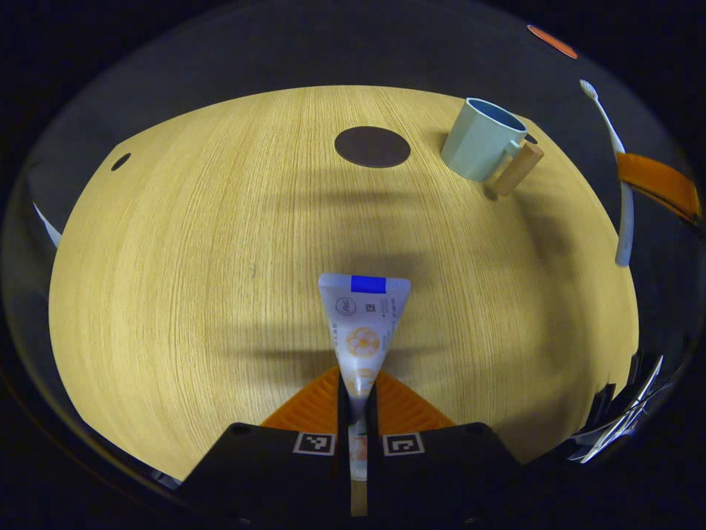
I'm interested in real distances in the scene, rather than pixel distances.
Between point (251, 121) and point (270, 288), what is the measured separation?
14.20 inches

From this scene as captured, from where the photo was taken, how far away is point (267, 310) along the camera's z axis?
0.202 metres

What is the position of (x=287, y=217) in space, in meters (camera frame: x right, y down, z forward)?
(-0.070, -0.058, 0.242)

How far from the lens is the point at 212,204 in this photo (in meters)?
0.245

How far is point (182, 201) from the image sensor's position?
0.809 ft

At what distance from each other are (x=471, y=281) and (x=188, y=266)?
307 millimetres

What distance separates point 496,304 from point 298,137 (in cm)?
36.8

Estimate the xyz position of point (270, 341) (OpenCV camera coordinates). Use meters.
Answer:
(-0.074, 0.077, 0.191)

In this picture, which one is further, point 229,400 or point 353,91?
point 353,91

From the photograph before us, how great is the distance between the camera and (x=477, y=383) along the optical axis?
0.184 meters

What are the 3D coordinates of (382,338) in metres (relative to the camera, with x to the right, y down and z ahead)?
(0.016, 0.044, 0.116)

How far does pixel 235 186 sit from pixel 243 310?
6.96 inches

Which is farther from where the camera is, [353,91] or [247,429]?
[353,91]

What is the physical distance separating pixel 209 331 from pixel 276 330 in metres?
0.071

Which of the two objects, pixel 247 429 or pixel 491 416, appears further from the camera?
pixel 491 416

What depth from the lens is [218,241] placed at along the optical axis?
0.741ft

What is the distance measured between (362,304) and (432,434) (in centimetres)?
8.0

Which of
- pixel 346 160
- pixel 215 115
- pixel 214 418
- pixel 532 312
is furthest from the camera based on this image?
pixel 215 115

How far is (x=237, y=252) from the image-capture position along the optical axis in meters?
0.222

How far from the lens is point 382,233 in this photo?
0.240 metres

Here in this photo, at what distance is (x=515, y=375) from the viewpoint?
18.8 centimetres

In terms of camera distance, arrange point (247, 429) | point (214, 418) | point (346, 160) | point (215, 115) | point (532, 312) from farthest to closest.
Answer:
point (215, 115)
point (346, 160)
point (532, 312)
point (214, 418)
point (247, 429)

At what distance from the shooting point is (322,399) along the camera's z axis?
101 millimetres
